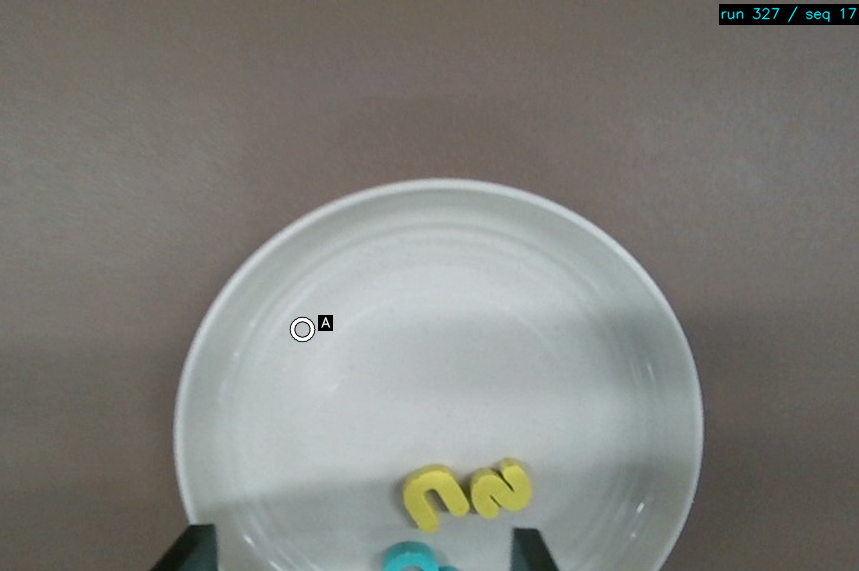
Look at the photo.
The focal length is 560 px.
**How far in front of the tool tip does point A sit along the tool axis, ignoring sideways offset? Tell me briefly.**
6.1 cm more.

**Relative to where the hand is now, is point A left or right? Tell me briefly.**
Left for point A.

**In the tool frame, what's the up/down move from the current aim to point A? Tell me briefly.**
Roughly 5.9 cm up.

